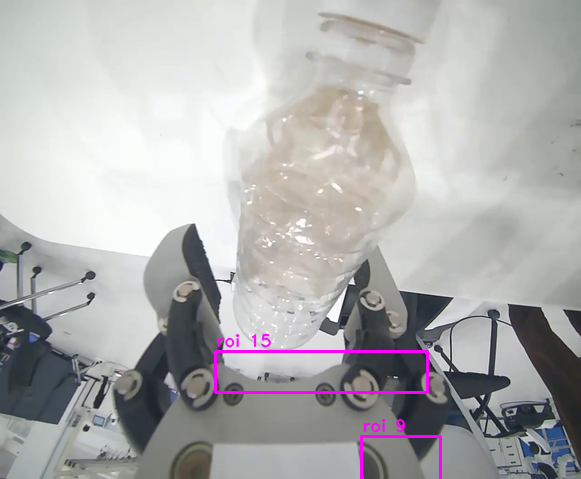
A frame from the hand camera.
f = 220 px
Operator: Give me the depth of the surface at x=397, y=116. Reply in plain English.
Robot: Around 3.7in.
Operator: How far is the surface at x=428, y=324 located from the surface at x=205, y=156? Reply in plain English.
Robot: approx 34.1in
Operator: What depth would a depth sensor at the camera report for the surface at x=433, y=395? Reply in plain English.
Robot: Around 2.5in.
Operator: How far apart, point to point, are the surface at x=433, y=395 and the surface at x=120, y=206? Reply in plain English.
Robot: Straight line: 8.2in.
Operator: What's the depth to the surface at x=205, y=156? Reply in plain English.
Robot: Somewhere near 4.7in.
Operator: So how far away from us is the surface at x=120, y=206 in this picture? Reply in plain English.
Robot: 6.2in.
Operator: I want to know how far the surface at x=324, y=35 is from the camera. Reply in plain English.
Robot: That's 3.1in.
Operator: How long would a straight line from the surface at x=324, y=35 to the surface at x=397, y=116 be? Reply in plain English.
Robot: About 1.8in, straight-line.
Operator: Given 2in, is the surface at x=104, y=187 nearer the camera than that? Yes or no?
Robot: no
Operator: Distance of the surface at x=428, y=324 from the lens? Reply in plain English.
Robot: The surface at x=428, y=324 sits about 28.2in away.
